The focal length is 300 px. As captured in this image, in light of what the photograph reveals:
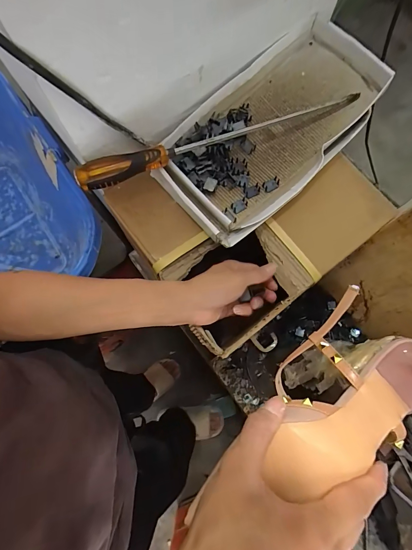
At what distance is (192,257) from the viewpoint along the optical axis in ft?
1.336

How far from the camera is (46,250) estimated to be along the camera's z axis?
620mm

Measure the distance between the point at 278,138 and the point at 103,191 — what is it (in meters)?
0.261

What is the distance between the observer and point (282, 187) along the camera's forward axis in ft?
1.355

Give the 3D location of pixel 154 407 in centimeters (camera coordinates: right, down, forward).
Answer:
(-21.4, 54.4, 122.7)

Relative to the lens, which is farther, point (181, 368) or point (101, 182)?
point (181, 368)

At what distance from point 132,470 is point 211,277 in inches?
12.09

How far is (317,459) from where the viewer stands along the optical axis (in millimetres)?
214

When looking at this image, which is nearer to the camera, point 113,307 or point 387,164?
point 113,307

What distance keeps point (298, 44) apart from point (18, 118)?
0.506m

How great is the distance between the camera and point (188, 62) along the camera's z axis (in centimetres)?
34.8

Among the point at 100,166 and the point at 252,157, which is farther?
the point at 252,157

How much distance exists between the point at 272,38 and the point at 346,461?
1.615ft

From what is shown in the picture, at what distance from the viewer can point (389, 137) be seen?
5.182 feet

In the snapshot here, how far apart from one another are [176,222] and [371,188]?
0.891ft

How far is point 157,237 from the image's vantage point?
0.406 metres

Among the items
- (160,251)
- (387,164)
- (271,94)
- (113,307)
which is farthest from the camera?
(387,164)

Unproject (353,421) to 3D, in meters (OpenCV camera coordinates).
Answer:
(0.113, 0.112, 0.228)

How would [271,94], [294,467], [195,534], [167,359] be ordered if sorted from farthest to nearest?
[167,359] → [271,94] → [294,467] → [195,534]

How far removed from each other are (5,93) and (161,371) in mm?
989

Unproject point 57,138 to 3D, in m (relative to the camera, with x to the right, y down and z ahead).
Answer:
(-0.254, -0.233, 0.510)

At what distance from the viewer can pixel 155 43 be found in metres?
0.302

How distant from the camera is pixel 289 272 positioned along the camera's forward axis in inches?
15.66
